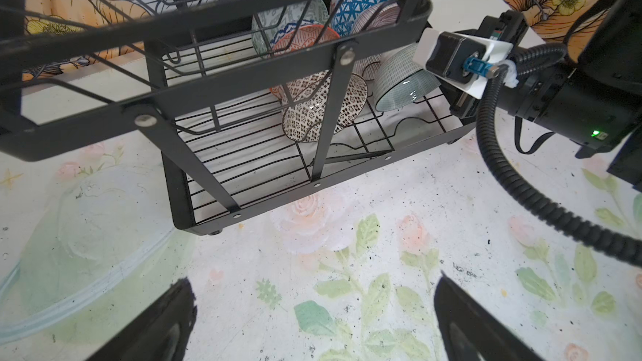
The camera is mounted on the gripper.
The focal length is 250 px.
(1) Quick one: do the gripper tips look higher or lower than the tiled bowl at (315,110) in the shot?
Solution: lower
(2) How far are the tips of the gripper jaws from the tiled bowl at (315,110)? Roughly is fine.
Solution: around 29 cm
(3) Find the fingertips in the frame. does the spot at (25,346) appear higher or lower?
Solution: lower
